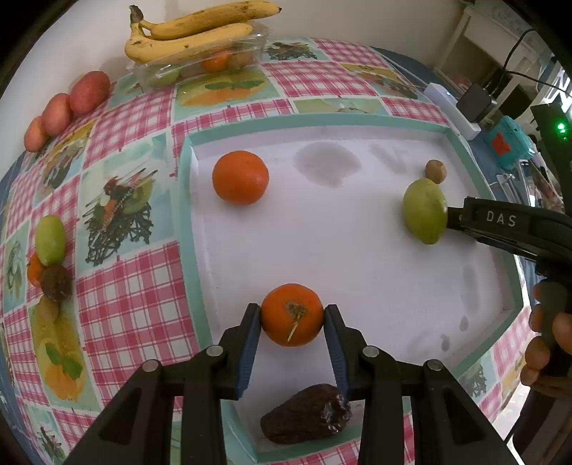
range to the point at (168, 109) = 7 inches
distance camera to the point at (200, 190) = 6 inches
farther from camera (the point at (397, 178) vs the point at (181, 337)) = The point at (397, 178)
3D dist the point at (397, 178) to the point at (394, 351) = 6 inches
farther from viewpoint the point at (394, 351) vs the point at (259, 81) = The point at (259, 81)
3D dist the point at (259, 81) to the point at (168, 109) = 4 inches
the point at (297, 194) depth value = 6 inches
the point at (297, 194) → the point at (200, 190) length = 3 inches
